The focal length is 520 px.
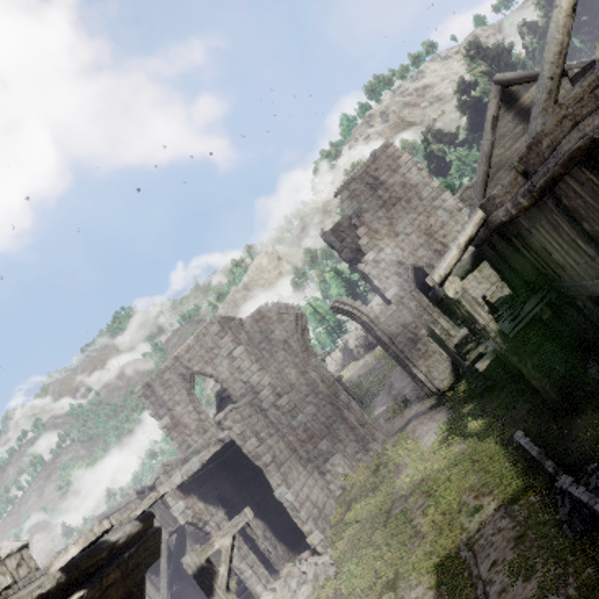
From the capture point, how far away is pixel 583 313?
14112 millimetres

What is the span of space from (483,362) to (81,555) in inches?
462

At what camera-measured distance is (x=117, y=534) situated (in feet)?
24.4

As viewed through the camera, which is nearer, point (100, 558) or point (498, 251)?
point (100, 558)

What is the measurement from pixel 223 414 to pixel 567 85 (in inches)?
725

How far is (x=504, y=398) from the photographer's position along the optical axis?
62.1ft

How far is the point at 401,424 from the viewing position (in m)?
26.4

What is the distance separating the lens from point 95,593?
260 inches

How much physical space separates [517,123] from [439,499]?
13340 millimetres

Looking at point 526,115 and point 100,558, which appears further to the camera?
point 526,115

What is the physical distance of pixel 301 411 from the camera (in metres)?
26.7

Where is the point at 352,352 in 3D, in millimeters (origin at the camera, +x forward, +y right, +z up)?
(80354, 8065, -7690)

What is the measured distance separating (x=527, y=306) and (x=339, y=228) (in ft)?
61.1

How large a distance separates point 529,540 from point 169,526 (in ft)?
82.4

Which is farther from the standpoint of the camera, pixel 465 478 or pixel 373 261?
pixel 373 261

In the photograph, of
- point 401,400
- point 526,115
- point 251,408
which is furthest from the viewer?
point 401,400

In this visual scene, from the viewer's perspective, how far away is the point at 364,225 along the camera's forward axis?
27136 millimetres

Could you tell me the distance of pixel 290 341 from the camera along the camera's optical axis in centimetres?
2735

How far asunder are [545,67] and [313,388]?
19664 mm

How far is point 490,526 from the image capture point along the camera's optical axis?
42.0 feet

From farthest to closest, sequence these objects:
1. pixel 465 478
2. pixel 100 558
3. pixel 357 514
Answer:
1. pixel 357 514
2. pixel 465 478
3. pixel 100 558

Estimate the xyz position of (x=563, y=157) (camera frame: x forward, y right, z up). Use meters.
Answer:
(7.96, 4.11, 2.22)

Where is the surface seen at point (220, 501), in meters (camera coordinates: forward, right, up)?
(23.78, -3.45, -8.67)
